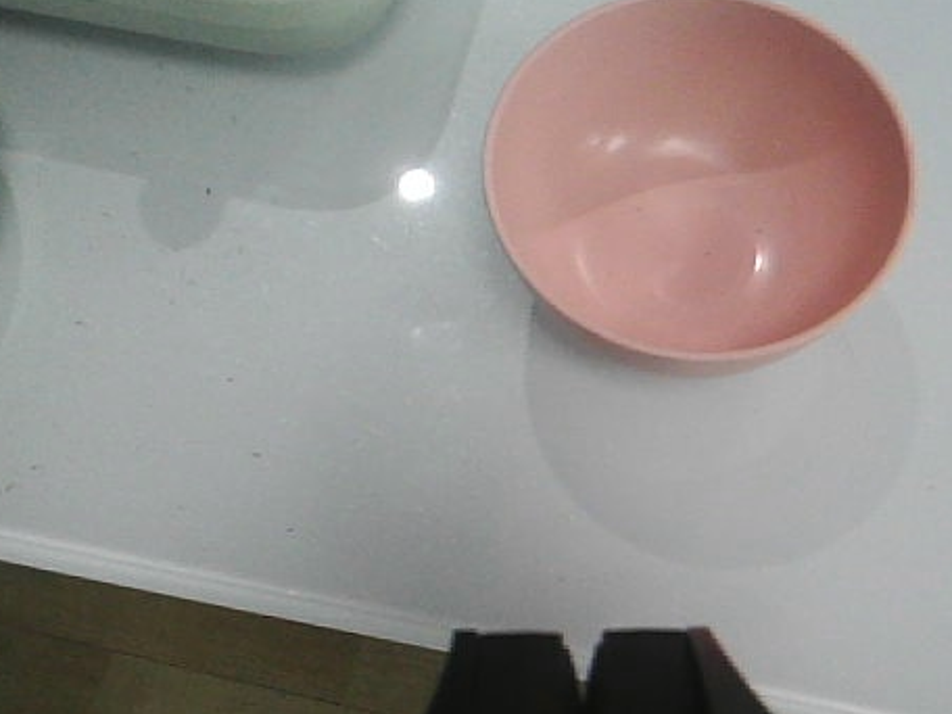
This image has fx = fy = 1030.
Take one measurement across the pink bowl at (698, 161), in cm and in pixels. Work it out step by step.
Physical size: about 13.3 cm
Edge pixels: (487, 176), (909, 176)
Apparent size = 909 - 487 = 422 px
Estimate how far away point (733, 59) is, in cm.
37.0
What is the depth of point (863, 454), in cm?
35.6
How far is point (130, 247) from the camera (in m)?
0.38
